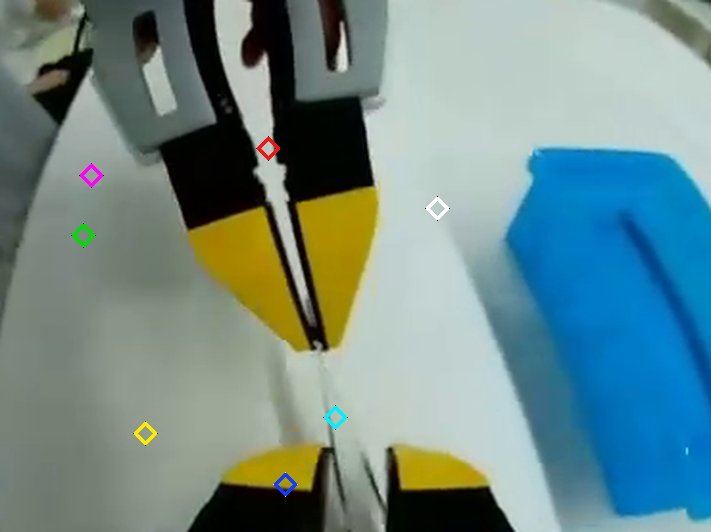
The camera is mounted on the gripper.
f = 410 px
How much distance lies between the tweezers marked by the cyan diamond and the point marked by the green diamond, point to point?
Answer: The distance is about 155 mm.
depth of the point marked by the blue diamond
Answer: 80 mm from the camera.
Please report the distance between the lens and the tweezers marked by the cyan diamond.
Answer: Approximately 146 mm.
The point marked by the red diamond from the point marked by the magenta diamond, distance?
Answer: It comes to 111 mm.
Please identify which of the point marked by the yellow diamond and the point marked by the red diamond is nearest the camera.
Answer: That's the point marked by the yellow diamond.
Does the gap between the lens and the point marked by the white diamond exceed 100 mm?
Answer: yes
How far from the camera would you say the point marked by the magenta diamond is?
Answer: About 202 mm.
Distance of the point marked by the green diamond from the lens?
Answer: About 178 mm.
